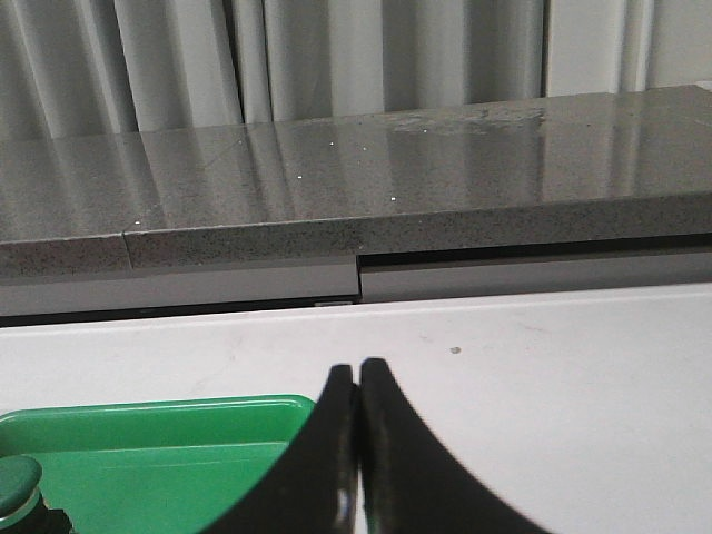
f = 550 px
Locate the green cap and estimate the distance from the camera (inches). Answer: column 17, row 487, 10.7 inches
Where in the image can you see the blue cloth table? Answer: No blue cloth table in view, so I can't say.
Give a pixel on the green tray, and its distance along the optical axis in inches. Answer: column 168, row 446, 15.7 inches
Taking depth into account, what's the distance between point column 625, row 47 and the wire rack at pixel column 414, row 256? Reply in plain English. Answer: The camera can't see the wire rack from here.
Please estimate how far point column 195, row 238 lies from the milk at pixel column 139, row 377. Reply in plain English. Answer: I can't find the milk in this picture.
